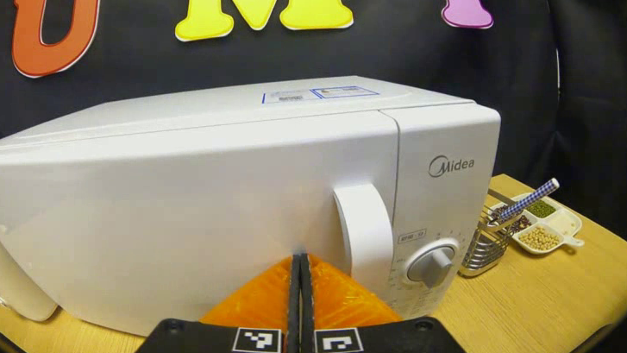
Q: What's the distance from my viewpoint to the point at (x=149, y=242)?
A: 4.6 inches or so.
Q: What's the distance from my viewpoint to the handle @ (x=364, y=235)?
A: 4.4 inches or so.
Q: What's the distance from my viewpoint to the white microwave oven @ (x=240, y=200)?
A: 4.5 inches or so.
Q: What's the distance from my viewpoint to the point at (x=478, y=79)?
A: 20.2 inches or so.
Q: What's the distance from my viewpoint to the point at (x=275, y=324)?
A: 3.4 inches or so.
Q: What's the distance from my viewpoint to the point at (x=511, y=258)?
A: 11.1 inches or so.
